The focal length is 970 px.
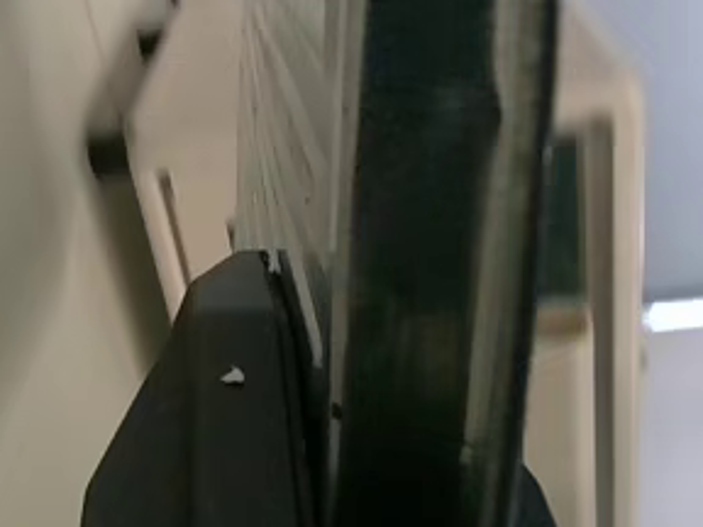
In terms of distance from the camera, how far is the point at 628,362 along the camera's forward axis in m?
0.379

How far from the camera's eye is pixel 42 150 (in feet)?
0.998

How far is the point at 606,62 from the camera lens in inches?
13.20

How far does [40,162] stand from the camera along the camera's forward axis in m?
0.300

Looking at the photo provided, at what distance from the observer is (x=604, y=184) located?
1.096ft

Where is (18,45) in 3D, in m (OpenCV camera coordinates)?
(-0.104, -0.068, 0.286)

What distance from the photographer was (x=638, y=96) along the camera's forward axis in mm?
328

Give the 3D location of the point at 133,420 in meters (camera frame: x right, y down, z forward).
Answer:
(-0.016, 0.012, 0.071)

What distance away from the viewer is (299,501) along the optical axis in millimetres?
65

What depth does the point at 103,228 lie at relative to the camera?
37.9cm

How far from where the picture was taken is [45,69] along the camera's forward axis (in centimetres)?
31.4
